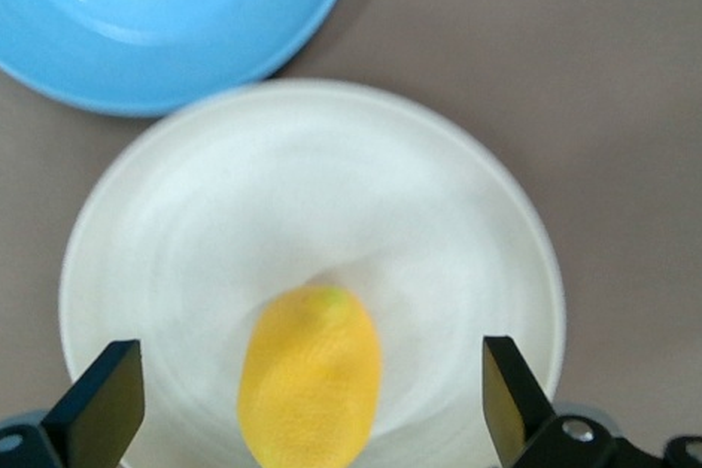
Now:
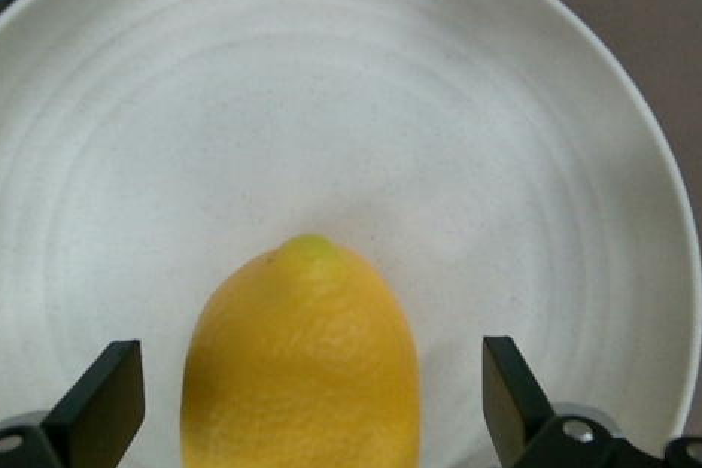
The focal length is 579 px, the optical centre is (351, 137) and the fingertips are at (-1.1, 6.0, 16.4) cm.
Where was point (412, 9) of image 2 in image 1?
[414, 148]
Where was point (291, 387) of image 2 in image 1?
[307, 375]
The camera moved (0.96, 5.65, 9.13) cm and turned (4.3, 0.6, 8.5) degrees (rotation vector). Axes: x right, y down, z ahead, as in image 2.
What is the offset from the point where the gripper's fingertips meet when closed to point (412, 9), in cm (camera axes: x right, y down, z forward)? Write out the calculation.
Match in image 1: (414, 148)
Lens distortion: small
With the camera's turn undone = (414, 148) rotated by (-4.3, -0.6, -8.5) degrees = (412, 182)
Parallax in y = 182 - 9 = 173 px
Pixels from centre = 182 - 137 = 45 px
Depth = (focal length · move down - pixels from centre · move ahead) / parallax = (579 · 5.65 - 45 · 9.13) / 173 = (3271.35 - 410.85) / 173 = 2860.5 / 173 = 16.5 cm
Right of the camera = (x - centre x) · depth / focal length = (412 - 351) · 16.5 / 579 = 1.7 cm
Down from the camera = (y - centre y) · depth / focal length = (9 - 137) · 16.5 / 579 = -3.6 cm
Offset = (right, down, depth) - fingertips = (1.7, -3.6, 16.5) - (-1.1, 6.0, 16.4) = (2.8, -9.6, 0.1) cm
Would closing now pinch that exact spot? no
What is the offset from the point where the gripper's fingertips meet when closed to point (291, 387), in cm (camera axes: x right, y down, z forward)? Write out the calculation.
Match in image 1: (307, 375)
Lens distortion: small
With the camera's turn undone = (307, 375) rotated by (-4.3, -0.6, -8.5) degrees = (340, 432)
Parallax in x = 340 - 291 = 49 px
Pixels from centre = 340 - 351 = -11 px
Depth = (focal length · move right - pixels from centre · move ahead) / parallax = (579 · 0.96 - (-11) · 9.13) / 49 = (555.84 - (-100.43)) / 49 = 656.27 / 49 = 13.4 cm
Right of the camera = (x - centre x) · depth / focal length = (291 - 351) · 13.4 / 579 = -1.4 cm
Down from the camera = (y - centre y) · depth / focal length = (387 - 137) · 13.4 / 579 = 5.8 cm
Offset = (right, down, depth) - fingertips = (-1.4, 5.8, 13.4) - (-1.1, 6.0, 16.4) = (-0.3, -0.2, -3.0) cm
Would closing now pinch that exact spot? maybe
